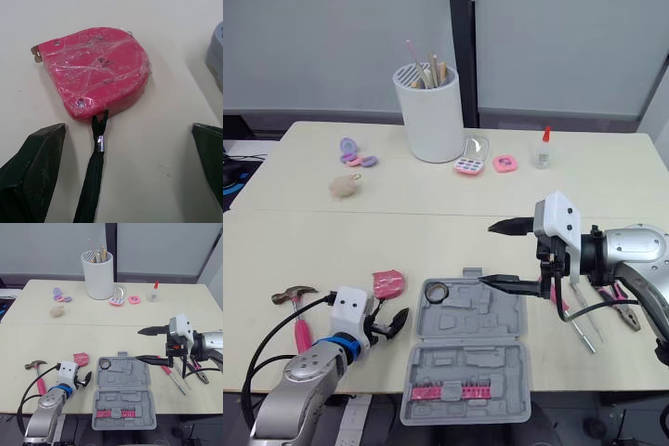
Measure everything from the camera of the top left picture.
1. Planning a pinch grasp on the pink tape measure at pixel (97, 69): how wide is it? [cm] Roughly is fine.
6 centimetres
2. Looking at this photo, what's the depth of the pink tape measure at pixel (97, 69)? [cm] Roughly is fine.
10 centimetres
